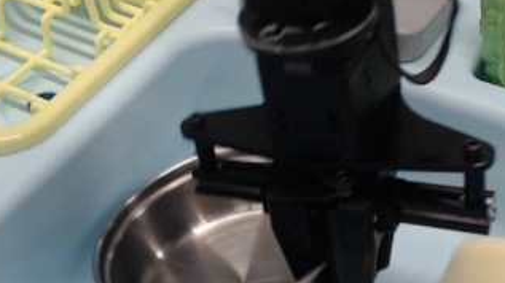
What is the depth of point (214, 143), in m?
0.32
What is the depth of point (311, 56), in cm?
26.5
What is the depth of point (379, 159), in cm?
29.2
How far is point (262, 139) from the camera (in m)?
0.31
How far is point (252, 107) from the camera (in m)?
0.33
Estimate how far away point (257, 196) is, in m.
0.33
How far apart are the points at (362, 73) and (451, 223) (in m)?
0.06
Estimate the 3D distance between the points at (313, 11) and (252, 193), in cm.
8.6
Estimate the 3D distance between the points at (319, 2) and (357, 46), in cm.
2.6
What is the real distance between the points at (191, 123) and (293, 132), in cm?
4.5
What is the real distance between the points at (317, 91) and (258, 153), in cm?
3.7
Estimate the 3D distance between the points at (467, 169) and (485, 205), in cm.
1.8
